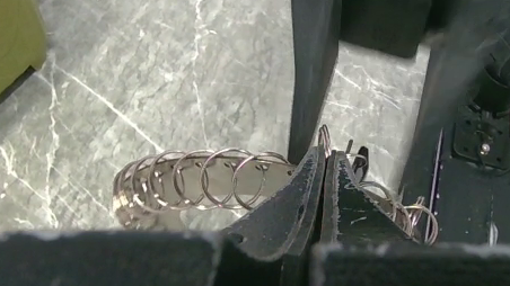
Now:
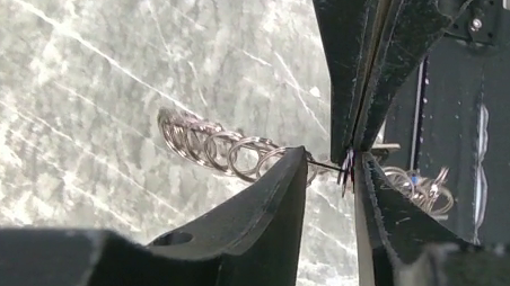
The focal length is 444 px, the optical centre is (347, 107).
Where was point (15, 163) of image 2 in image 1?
[52, 225]
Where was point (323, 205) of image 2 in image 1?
out of view
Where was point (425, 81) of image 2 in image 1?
[437, 196]
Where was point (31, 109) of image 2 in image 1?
[80, 180]
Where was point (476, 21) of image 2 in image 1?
[485, 146]
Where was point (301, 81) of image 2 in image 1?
hidden
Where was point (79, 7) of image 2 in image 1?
[142, 103]
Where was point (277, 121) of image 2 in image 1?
hidden
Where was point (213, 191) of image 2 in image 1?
hidden
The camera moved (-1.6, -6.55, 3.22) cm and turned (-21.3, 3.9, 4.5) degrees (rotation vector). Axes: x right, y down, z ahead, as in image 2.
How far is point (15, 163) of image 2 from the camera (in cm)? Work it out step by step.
Same point in image 1: (52, 225)
Lens distortion: too large to triangulate
Depth ~ 35.7 cm
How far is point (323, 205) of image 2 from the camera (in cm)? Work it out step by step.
Same point in image 1: out of view, so can't triangulate
Depth ~ 40.0 cm
